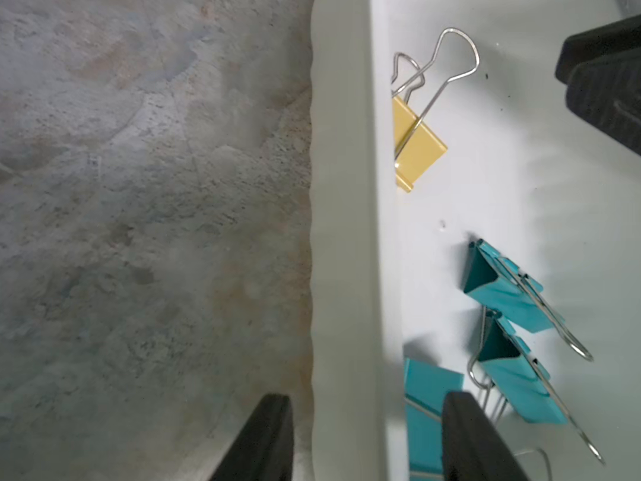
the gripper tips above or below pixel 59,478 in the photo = above
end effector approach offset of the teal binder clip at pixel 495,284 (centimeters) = 8.0
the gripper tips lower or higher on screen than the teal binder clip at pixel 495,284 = lower
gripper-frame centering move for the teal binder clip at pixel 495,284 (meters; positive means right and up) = +0.058, -0.030
